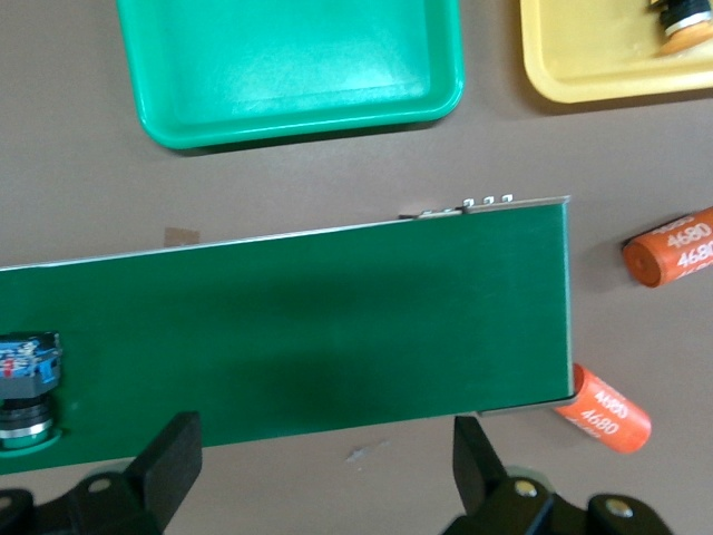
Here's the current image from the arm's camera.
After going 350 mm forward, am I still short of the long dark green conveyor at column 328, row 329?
Nope

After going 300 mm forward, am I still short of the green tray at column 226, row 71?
Nope

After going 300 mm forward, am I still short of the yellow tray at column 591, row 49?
Nope

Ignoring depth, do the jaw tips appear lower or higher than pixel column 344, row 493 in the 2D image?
Higher

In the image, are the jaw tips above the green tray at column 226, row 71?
Nope

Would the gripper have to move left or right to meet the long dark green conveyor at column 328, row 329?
Left

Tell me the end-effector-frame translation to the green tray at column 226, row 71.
Left: 4 in, then up: 8 in, then forward: 8 in

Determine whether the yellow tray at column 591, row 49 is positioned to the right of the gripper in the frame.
Yep

